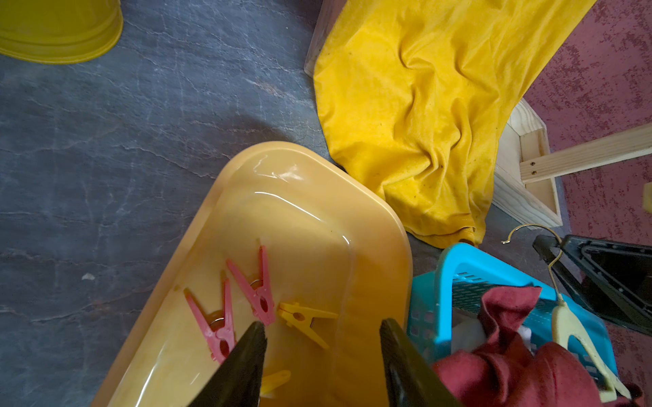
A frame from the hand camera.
For the spot at pixel (76, 87) and the spot at pixel (506, 71), which is farther from the camera?
spot at pixel (506, 71)
What's the as-the-crow-flies distance from the spot at pixel (454, 74) to the spot at pixel (93, 151)? Give it in cm. Leave out the unit.
37.8
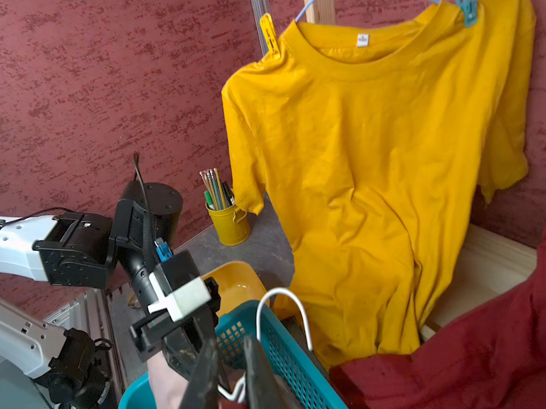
For the spot at pixel (544, 110) and the spot at pixel (131, 45), which is farther from the camera?
spot at pixel (131, 45)
What's the as-the-crow-flies distance from the spot at pixel (541, 305) to the spot at pixel (75, 2)? Give it in cm. Leave out the unit.
86.7
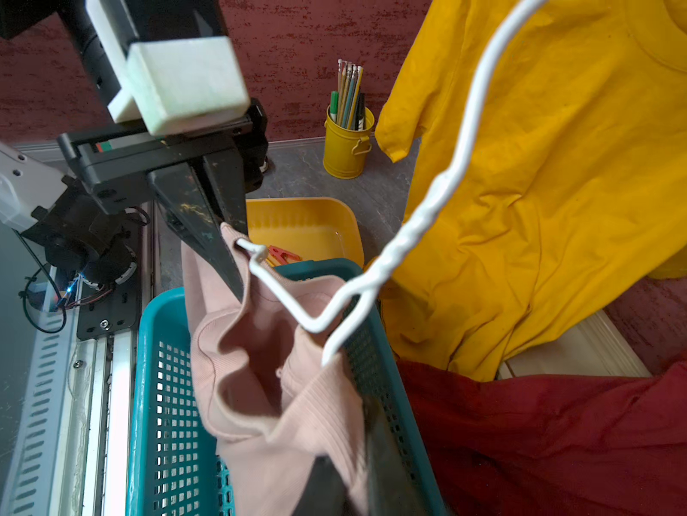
For the spot at pixel (556, 72) and the spot at pixel (504, 302), which is farther from the camera?
spot at pixel (504, 302)
What's the as-the-crow-flies distance from the spot at pixel (420, 93) to the spot at pixel (613, 95)? Give it in cm. Leave out the unit.
19.9
